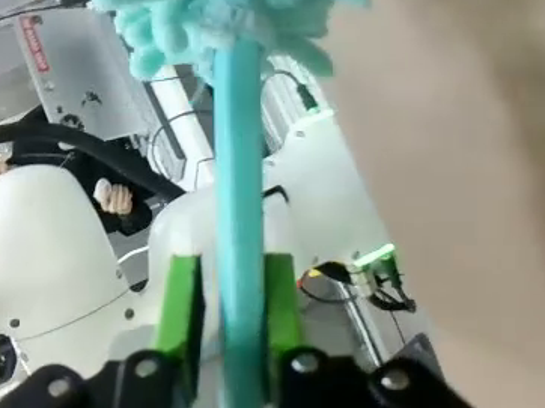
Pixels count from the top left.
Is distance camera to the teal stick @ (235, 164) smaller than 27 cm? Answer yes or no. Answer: Yes
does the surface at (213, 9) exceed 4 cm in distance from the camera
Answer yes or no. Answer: Yes
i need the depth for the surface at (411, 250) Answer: 31.4 cm
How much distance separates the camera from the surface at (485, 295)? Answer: 26.3 cm
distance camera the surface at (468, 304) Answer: 28.0 cm
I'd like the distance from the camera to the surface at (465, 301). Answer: 28.2 cm
